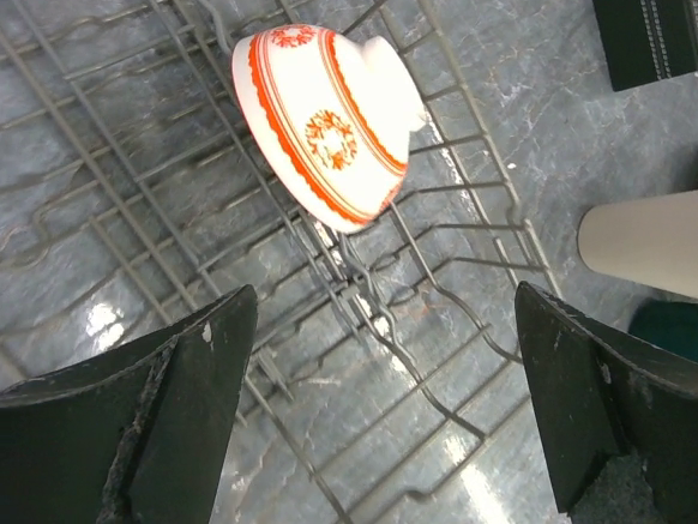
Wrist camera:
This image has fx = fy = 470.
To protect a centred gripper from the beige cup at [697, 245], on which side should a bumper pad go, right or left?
right
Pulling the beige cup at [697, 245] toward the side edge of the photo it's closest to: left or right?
right
